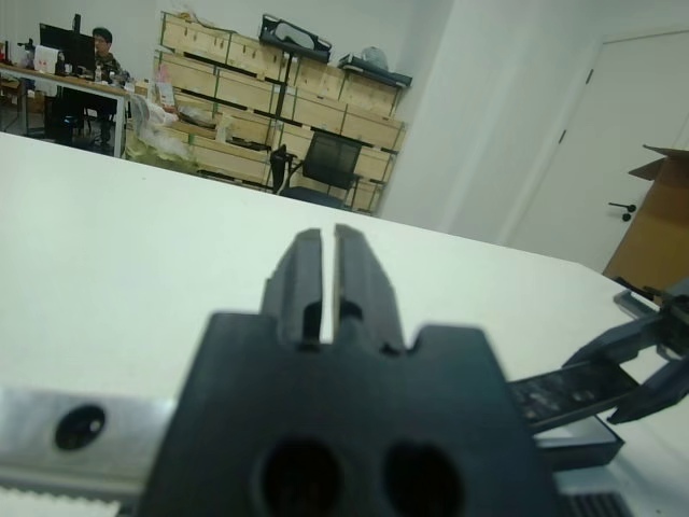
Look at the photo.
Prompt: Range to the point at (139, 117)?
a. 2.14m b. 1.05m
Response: a

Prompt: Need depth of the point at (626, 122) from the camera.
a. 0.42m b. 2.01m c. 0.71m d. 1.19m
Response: b

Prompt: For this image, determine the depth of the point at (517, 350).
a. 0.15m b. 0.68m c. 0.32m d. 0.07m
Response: c

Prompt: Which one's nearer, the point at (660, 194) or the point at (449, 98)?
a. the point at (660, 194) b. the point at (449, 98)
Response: a

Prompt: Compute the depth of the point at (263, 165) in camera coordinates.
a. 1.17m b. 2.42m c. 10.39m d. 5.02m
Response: b

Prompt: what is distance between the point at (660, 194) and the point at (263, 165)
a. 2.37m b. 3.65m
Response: a

